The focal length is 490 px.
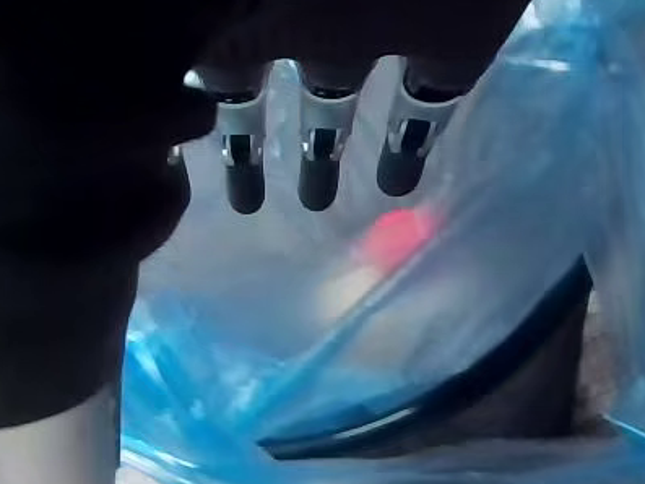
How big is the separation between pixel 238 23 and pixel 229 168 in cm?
9.5

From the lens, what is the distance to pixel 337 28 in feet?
0.317

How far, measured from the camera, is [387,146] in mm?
191

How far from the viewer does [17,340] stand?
0.058 meters

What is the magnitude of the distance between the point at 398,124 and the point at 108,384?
0.133 meters

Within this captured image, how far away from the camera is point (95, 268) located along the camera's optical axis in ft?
0.189

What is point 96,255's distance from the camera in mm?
57

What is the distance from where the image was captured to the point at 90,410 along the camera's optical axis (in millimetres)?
72

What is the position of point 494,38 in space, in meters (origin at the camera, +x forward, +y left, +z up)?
(0.111, -0.035, 0.042)

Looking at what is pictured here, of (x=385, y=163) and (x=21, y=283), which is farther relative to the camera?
(x=385, y=163)

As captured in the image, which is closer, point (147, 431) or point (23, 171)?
point (23, 171)

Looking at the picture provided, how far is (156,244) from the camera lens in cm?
6.8

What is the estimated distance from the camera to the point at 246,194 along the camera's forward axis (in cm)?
17.3

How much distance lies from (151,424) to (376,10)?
19.4cm

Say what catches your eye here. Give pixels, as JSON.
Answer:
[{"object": "small dark bin", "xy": [538, 379]}]

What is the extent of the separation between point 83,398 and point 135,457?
0.526 feet

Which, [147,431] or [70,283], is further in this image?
[147,431]

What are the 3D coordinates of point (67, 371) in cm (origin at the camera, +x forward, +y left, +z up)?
(6.6, 3.7, -1.8)
